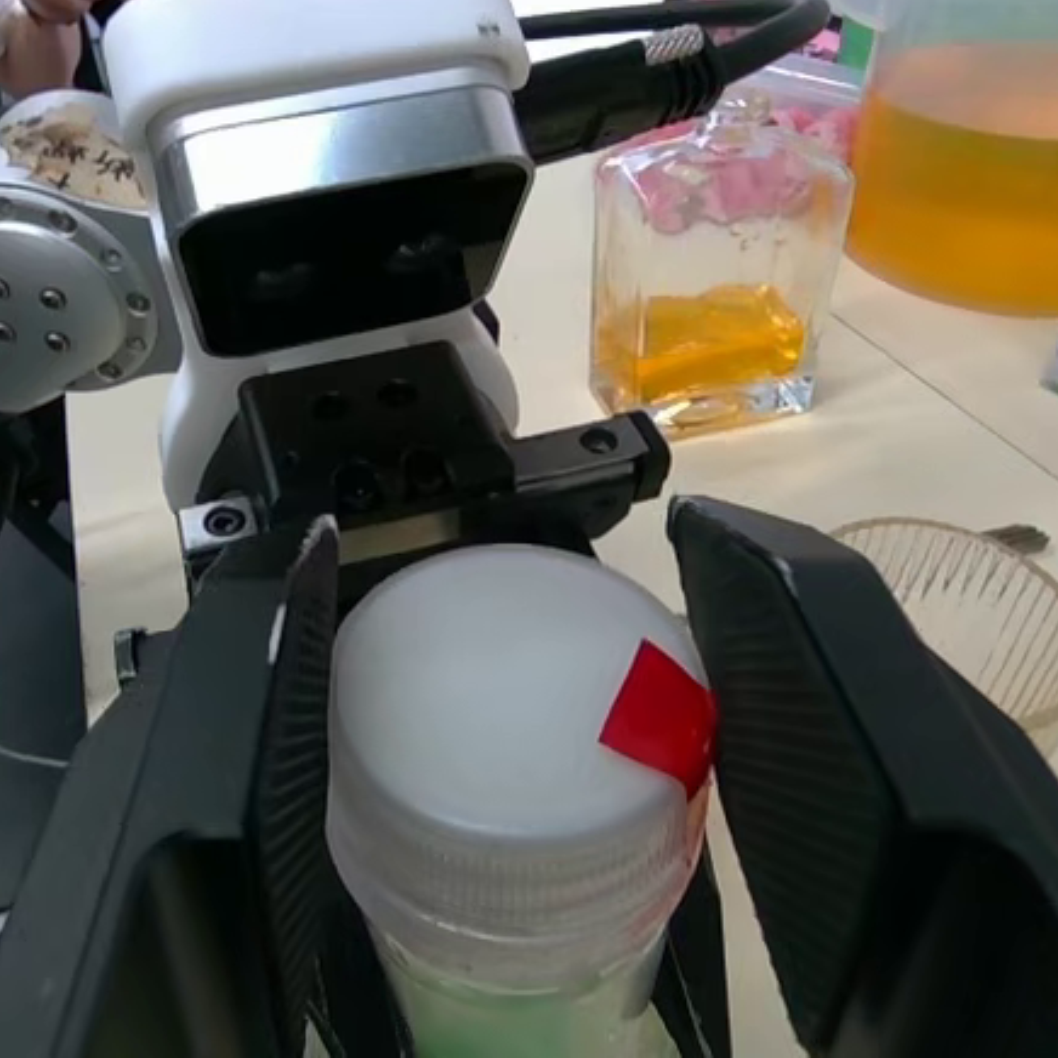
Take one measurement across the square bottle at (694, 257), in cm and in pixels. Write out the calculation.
Physical size: about 10.4 cm
Endpoints: (592, 255), (840, 262)
Size in pixels = sqrt((840 - 592)^2 + (262 - 255)^2) = 248 px
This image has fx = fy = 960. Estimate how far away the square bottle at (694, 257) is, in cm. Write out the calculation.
Depth = focal length * physical size / size in pixels = 960 * 10.4 / 248 = 40.3 cm
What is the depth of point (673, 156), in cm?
39.8
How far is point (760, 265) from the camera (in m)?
0.401
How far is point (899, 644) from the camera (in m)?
0.066
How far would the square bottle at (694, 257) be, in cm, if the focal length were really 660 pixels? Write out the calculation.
Depth = focal length * physical size / size in pixels = 660 * 10.4 / 248 = 27.7 cm
